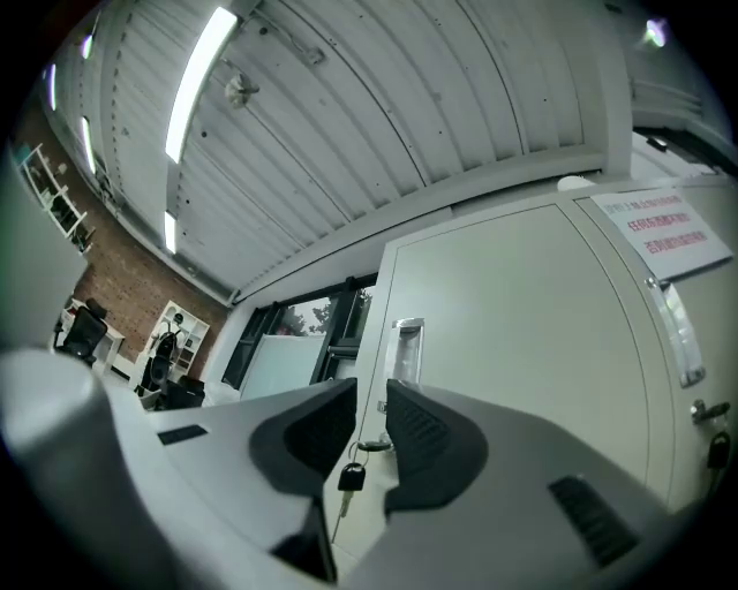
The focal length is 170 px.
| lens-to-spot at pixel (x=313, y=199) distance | 1.40 m. |
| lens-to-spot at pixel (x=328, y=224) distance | 1.61 m. |
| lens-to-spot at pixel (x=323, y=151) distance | 1.04 m. |
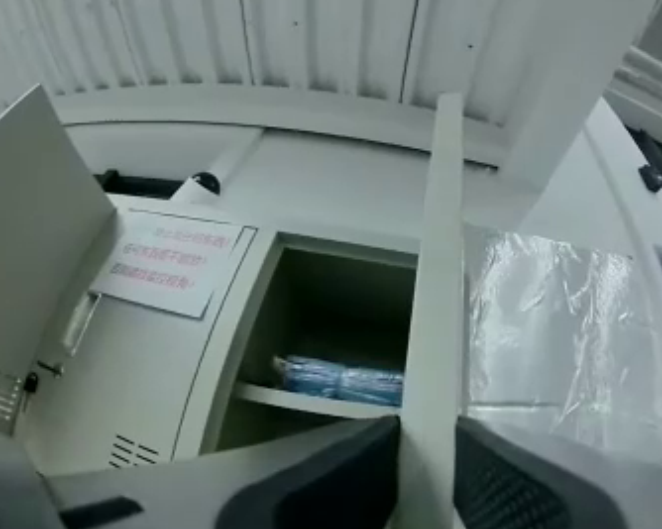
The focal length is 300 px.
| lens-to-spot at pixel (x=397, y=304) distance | 0.54 m. |
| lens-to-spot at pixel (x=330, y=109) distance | 1.28 m. |
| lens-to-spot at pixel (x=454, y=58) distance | 1.04 m. |
